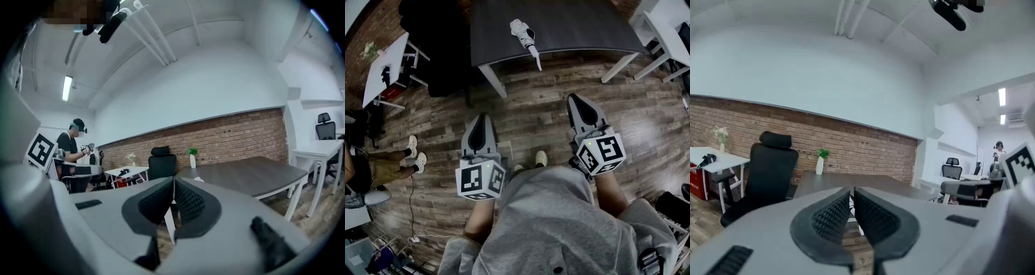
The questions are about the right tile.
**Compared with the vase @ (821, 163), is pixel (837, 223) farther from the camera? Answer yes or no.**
No.

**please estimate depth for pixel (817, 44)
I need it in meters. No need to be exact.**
1.09

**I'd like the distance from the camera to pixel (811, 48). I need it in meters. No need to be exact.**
1.06

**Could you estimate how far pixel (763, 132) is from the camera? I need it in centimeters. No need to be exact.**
83

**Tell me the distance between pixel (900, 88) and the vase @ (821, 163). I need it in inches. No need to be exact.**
66

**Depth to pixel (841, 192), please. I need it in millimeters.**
94

